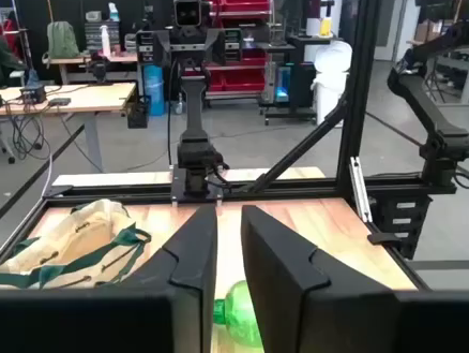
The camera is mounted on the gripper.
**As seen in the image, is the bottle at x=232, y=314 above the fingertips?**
No

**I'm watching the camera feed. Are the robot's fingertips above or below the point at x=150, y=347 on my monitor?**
Above

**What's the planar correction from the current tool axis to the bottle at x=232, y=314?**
Right: 3.4 cm; down: 29.3 cm

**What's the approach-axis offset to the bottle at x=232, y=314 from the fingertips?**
26.8 cm

